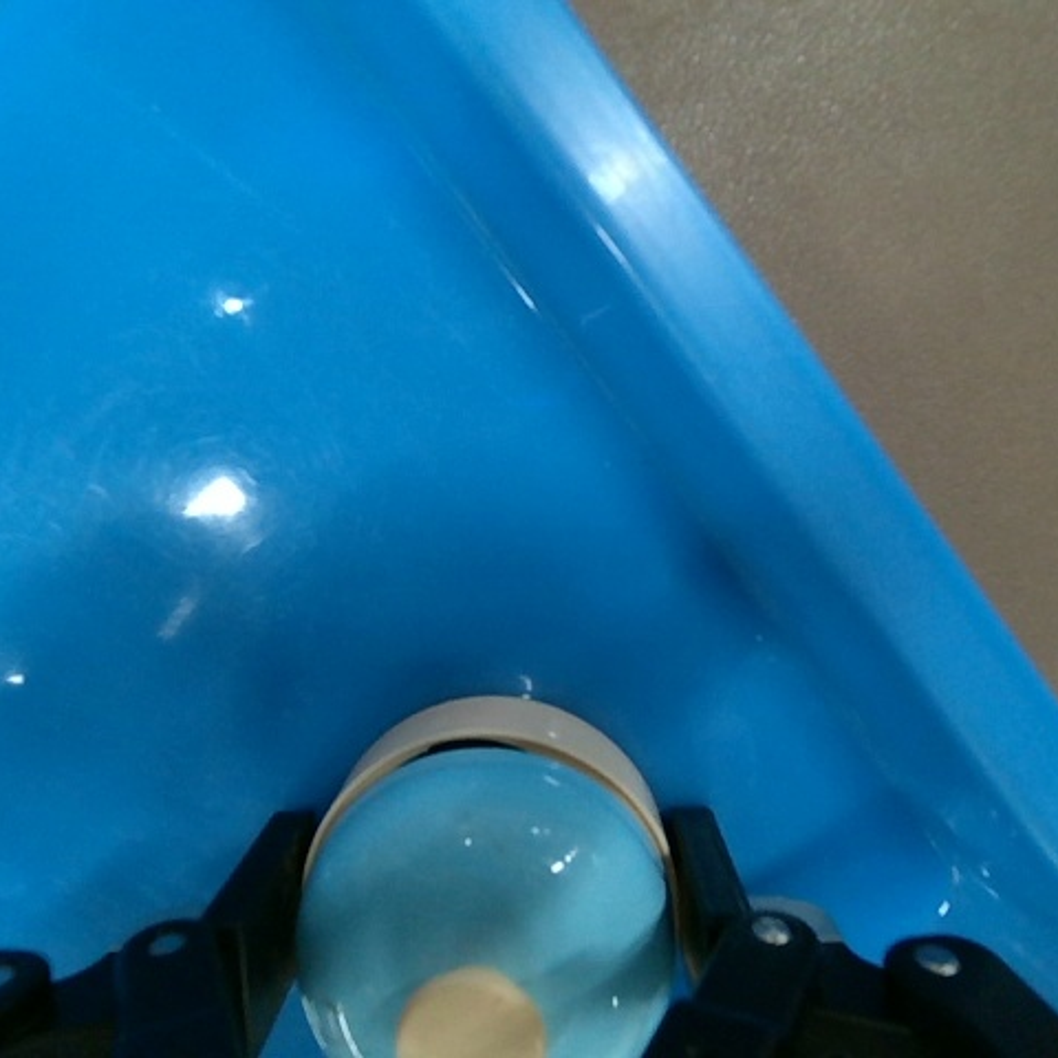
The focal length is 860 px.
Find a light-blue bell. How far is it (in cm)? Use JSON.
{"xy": [488, 884], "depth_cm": 11.7}
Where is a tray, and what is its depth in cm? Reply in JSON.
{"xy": [281, 444], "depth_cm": 14.0}
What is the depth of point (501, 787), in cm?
12.5
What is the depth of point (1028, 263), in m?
0.13
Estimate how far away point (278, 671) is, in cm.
14.8
